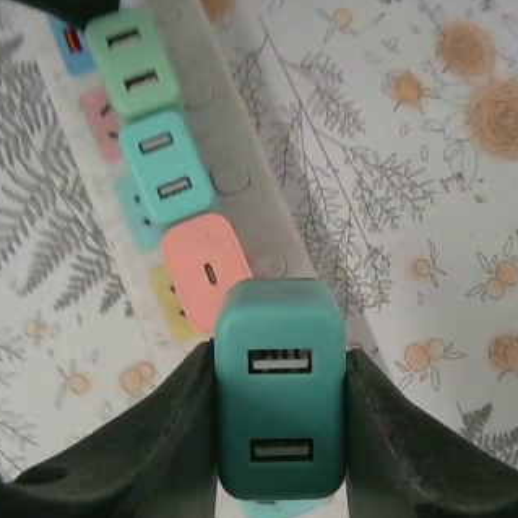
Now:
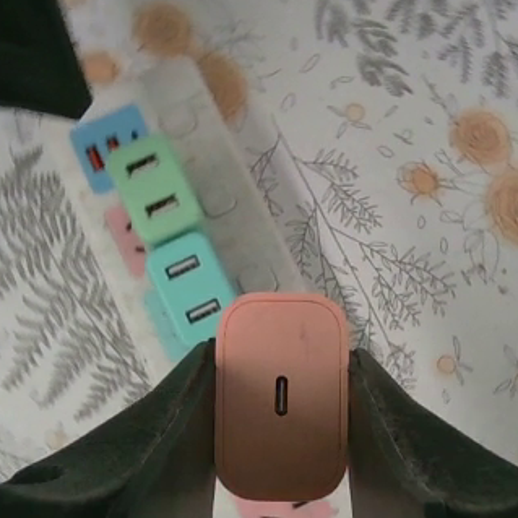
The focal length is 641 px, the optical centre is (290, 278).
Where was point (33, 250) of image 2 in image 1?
[12, 139]
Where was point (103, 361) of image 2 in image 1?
[83, 252]
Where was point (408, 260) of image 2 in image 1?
[389, 166]
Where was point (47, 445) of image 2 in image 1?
[26, 333]
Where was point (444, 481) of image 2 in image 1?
on the gripper
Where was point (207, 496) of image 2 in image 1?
on the gripper
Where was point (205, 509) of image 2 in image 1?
on the gripper
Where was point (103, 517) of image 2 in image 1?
on the gripper
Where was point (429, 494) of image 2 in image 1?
on the gripper
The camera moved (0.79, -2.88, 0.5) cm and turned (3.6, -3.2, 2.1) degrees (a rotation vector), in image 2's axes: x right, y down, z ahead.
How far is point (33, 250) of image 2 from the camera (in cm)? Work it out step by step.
Match in image 1: (12, 139)
Lens distortion: small
With the camera's turn undone = (12, 139) rotated by (-3.6, 3.2, -2.1) degrees = (52, 192)
Parallax in y = 192 - 250 = -58 px
Pixels from centre = 192 - 278 = -86 px
Depth = (focal length * move down - pixels from centre * move ahead) / parallax = (641 * (-2.88) - (-86) * 0.5) / (-58) = (-1846.08 - (-43)) / (-58) = -1803.08 / (-58) = 31.1 cm
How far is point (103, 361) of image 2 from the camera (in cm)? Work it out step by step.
Match in image 1: (83, 252)
Lens distortion: small
With the camera's turn undone = (83, 252) rotated by (-3.6, 3.2, -2.1) degrees = (122, 299)
Parallax in y = 299 - 361 = -62 px
Pixels from centre = 299 - 278 = 21 px
Depth = (focal length * move down - pixels from centre * move ahead) / parallax = (641 * (-2.88) - 21 * 0.5) / (-62) = (-1846.08 - 10.5) / (-62) = -1856.58 / (-62) = 29.9 cm
